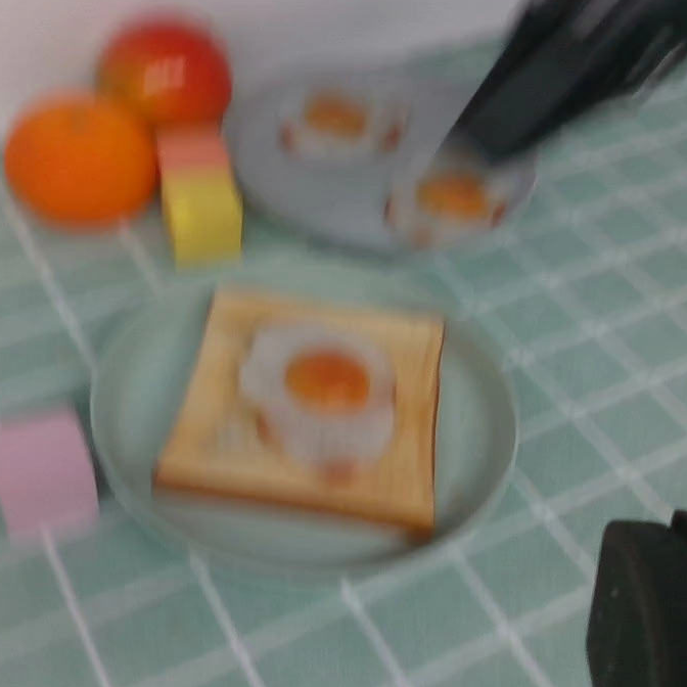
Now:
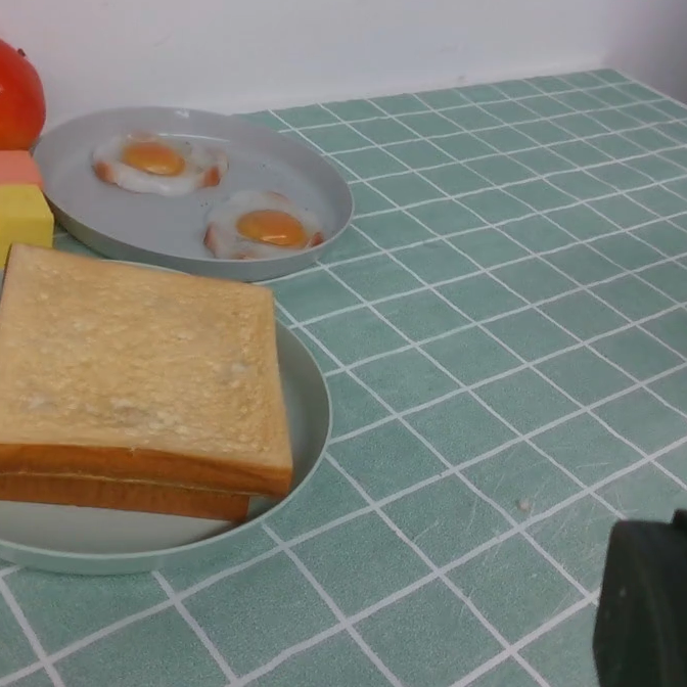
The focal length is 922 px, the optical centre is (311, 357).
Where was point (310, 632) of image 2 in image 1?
[477, 647]
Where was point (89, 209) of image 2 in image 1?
[274, 186]
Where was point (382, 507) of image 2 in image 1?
[554, 517]
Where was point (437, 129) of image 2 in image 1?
hidden
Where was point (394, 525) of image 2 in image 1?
[563, 537]
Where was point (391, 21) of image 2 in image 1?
out of view
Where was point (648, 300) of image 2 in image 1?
out of view
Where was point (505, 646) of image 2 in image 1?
hidden
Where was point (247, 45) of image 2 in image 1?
out of view
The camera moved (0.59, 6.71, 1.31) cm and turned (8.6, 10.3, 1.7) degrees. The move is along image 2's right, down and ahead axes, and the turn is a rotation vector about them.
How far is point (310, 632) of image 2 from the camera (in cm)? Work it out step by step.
In image 1: (477, 647)
Lens distortion: small
With the camera's turn undone = (477, 647) rotated by (-8.6, -10.3, -1.7) degrees = (325, 799)
Disparity in y = 799 - 632 = 167 px
Pixels from centre = 799 - 357 = 442 px
Depth = (focal length × move down - pixels from centre × move ahead) / disparity = (922 × 6.71 - 442 × 1.31) / 167 = (6186.62 - 579.02) / 167 = 5607.6 / 167 = 33.6 cm
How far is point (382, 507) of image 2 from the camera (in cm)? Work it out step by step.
In image 1: (554, 517)
Lens distortion: small
With the camera's turn undone = (554, 517) rotated by (-8.6, -10.3, -1.7) degrees = (395, 652)
Disparity in y = 652 - 507 = 145 px
Pixels from centre = 652 - 357 = 295 px
Depth = (focal length × move down - pixels from centre × move ahead) / disparity = (922 × 6.71 - 295 × 1.31) / 145 = (6186.62 - 386.45) / 145 = 5800.17 / 145 = 40.0 cm
